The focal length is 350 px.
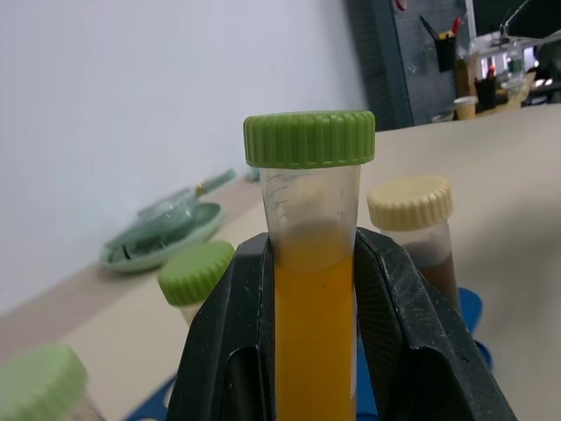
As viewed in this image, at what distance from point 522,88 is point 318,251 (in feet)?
5.70

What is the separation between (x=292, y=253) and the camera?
89 millimetres

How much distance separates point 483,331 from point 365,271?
0.560ft

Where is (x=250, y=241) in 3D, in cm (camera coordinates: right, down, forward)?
(-0.8, 0.8, 9.5)

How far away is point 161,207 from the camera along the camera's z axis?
53.9 cm

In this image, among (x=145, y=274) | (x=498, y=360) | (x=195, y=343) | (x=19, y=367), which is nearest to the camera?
(x=195, y=343)

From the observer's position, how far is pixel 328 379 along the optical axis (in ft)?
0.32

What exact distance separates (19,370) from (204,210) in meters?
0.45

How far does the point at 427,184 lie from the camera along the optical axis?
0.465ft

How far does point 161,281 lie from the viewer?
140mm

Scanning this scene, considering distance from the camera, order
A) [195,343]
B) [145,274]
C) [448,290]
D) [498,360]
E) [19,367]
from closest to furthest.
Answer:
[195,343]
[19,367]
[448,290]
[498,360]
[145,274]

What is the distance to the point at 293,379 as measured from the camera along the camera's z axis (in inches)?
3.89

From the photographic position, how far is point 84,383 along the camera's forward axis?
109 mm

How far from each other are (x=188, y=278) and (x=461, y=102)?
1.42m

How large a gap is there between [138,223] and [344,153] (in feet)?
1.61

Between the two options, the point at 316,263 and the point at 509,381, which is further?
the point at 509,381

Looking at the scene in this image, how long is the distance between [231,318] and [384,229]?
0.10 m

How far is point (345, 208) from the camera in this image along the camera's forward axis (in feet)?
0.28

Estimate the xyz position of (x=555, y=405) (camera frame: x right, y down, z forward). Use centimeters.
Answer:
(12.7, 8.9, 15.8)

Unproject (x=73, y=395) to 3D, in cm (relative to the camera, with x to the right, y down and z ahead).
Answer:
(-6.3, 5.6, 10.4)

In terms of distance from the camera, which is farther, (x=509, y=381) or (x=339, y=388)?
(x=509, y=381)

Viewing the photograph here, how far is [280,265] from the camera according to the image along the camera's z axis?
0.09m

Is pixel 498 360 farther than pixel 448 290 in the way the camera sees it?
Yes
